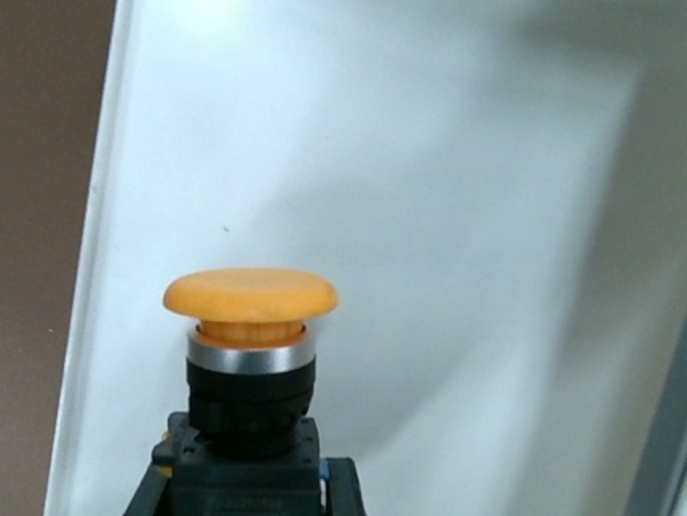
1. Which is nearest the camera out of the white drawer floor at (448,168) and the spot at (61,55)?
white drawer floor at (448,168)
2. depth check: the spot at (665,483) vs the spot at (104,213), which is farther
spot at (104,213)
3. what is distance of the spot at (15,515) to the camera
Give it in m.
0.411
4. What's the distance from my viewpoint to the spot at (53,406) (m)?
0.400
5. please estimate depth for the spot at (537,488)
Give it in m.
0.205
